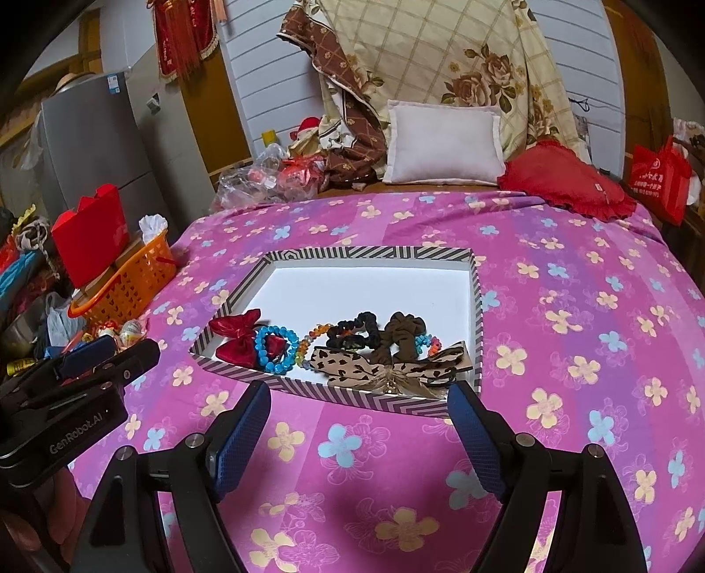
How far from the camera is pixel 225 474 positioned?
6.6 cm

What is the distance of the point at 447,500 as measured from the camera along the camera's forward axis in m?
0.165

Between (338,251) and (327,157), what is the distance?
66.1 centimetres

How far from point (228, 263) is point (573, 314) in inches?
25.01

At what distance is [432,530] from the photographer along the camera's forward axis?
149 mm

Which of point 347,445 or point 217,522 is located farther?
point 347,445

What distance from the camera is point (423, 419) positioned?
224 mm

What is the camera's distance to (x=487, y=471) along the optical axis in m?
0.071

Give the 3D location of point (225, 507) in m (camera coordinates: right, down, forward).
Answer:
(-0.120, 0.180, 0.183)

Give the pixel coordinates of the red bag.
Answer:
(658,176)

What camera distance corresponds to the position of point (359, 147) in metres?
0.813

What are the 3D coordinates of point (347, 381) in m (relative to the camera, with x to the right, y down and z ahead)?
(-0.007, 0.064, 0.249)

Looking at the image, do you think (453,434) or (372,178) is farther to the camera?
(372,178)

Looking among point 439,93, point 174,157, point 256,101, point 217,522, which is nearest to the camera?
point 217,522

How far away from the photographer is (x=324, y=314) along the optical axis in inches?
13.81

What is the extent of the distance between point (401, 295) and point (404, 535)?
0.905 feet

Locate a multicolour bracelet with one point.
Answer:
[314,340]

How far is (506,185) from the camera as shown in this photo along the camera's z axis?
63.8cm

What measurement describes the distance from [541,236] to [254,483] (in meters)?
0.564
